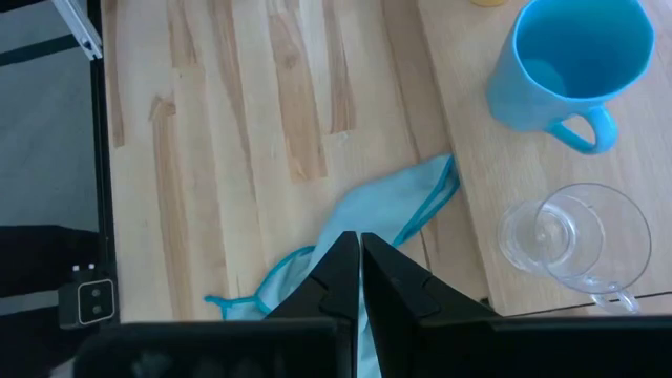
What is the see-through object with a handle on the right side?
A clear glass cup
Guess how far the point at [423, 222] is from the lens. (in centimetres)
36
Give the depth of the mug at [572, 63] relative to the camera. (in centimetres)
28
Taking depth into account, what's the distance between the point at [170, 71] and the cloth at [360, 211]? (in centimetres)
31
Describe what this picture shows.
A black gripper is above a wooden table with a light blue cloth, a blue mug and a clear glass cup on it.
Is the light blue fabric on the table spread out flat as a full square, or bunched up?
It is bunched up.
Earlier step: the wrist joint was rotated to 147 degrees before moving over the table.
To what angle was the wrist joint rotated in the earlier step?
The wrist joint was rotated to 147 degrees.
Which is farther out, the point at [56, 165] or the cloth at [360, 211]?
point at [56, 165]
